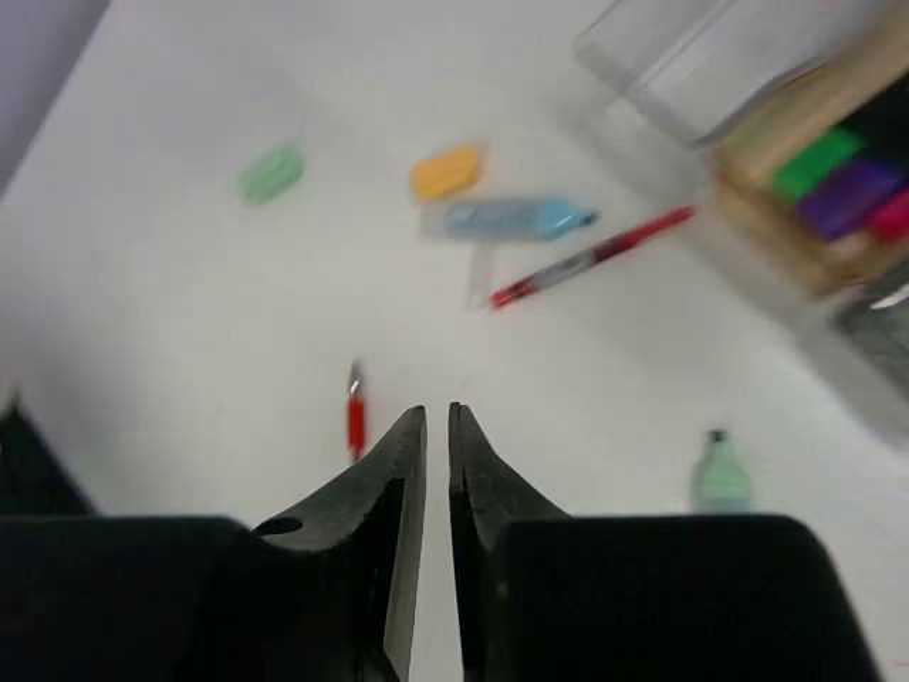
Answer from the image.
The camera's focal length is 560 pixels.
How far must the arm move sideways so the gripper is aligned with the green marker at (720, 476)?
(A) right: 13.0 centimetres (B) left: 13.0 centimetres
A
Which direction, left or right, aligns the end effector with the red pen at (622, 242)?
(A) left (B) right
B
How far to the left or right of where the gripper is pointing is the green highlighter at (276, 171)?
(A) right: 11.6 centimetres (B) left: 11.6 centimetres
B
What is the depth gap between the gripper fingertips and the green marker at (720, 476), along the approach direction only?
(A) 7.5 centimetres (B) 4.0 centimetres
B
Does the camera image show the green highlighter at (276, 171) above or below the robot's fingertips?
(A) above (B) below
A
